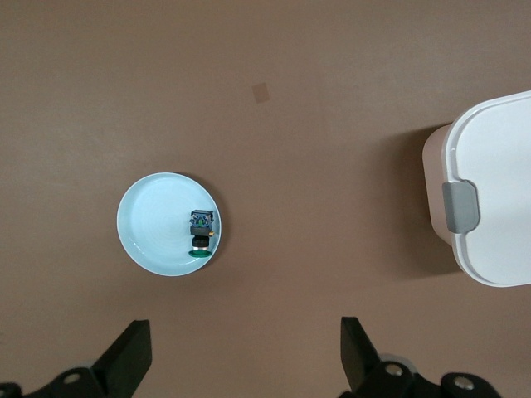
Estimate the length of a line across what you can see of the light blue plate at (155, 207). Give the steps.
True size ≈ 18.4 cm
Opposite edges: (169, 172), (169, 275)
Size in pixels = 275 - 172 = 103 px
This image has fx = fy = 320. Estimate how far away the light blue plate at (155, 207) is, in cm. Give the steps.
Depth = focal length · true size / size in pixels = 320 · 18.4 / 103 = 57.2 cm
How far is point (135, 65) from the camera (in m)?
0.54
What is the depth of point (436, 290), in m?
0.57
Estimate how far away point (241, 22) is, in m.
0.52
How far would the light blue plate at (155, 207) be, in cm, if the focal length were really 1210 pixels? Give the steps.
Depth = focal length · true size / size in pixels = 1210 · 18.4 / 103 = 216.2 cm
